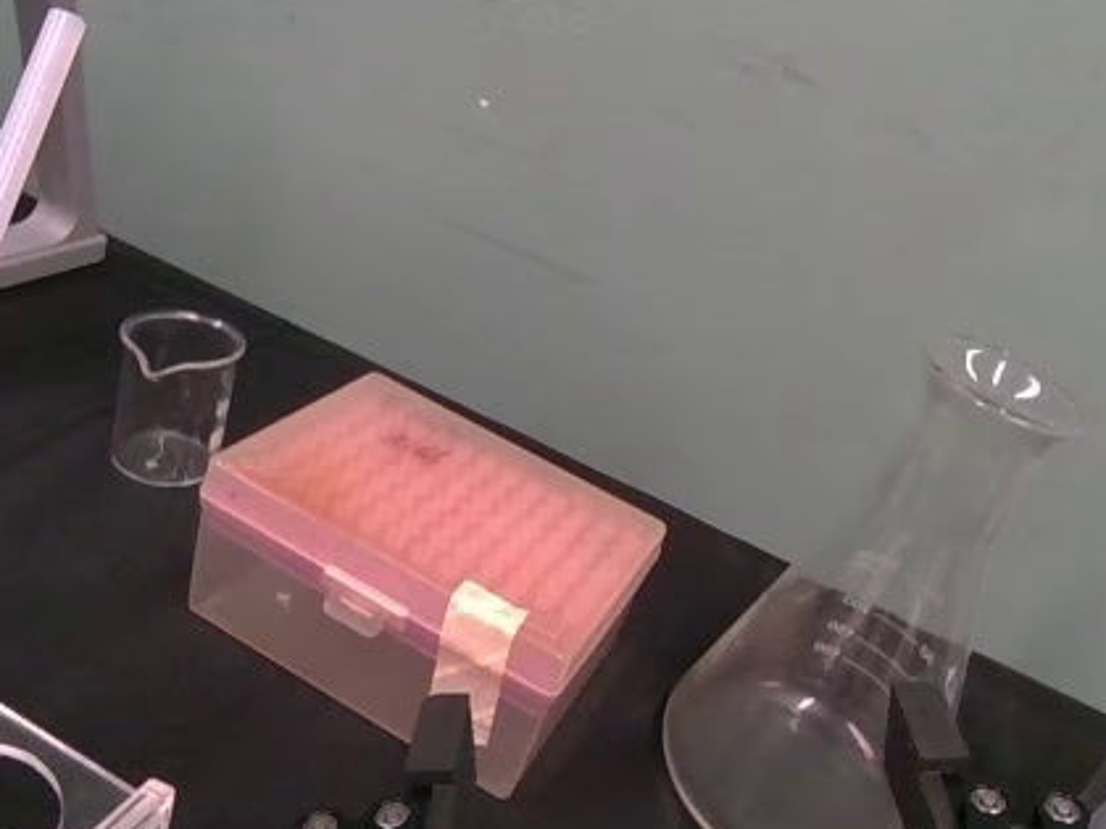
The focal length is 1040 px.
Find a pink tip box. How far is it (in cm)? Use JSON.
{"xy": [351, 517], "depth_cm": 29.1}
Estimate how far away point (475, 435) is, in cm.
34.3
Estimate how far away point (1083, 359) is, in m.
0.620
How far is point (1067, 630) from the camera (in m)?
0.676
